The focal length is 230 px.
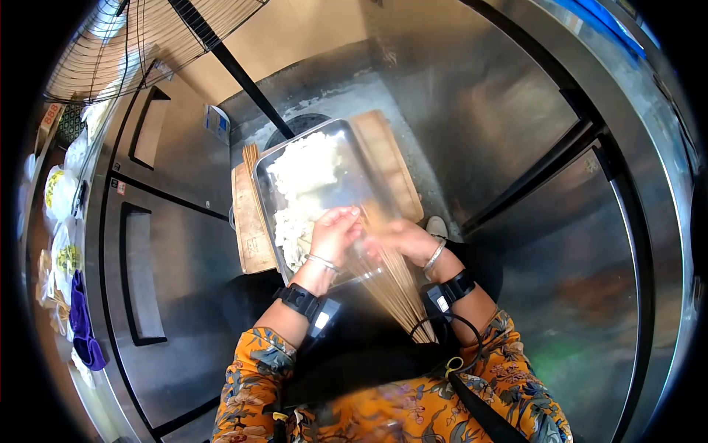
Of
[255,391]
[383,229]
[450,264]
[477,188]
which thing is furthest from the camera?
[477,188]

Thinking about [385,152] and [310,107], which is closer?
[385,152]

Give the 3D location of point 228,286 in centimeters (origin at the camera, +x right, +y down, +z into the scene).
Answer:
(-32.7, 14.5, 47.0)

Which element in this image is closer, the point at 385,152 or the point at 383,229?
the point at 383,229

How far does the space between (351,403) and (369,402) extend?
0.073 ft

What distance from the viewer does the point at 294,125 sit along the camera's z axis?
99.1 cm

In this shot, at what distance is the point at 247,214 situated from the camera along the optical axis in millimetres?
571

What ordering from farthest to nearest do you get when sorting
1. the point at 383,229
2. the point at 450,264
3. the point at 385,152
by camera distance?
the point at 385,152
the point at 383,229
the point at 450,264

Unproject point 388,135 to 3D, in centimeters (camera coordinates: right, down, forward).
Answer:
(6.4, -23.3, 54.6)

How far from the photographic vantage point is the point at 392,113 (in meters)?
1.05

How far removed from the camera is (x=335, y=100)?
3.506 ft

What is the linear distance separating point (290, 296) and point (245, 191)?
1.366 feet

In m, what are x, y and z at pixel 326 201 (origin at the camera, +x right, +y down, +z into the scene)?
(-0.090, -0.064, 0.555)

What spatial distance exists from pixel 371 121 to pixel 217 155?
65.4 centimetres

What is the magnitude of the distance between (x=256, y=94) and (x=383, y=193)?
526 millimetres

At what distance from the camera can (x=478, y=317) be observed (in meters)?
0.31

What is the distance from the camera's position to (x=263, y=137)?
105.7cm

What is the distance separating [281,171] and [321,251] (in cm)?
26.1

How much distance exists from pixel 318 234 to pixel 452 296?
0.24m

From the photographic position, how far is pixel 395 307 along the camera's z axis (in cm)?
37.7

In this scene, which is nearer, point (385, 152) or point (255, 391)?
point (255, 391)

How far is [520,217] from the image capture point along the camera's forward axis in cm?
43.3

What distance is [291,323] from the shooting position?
305mm
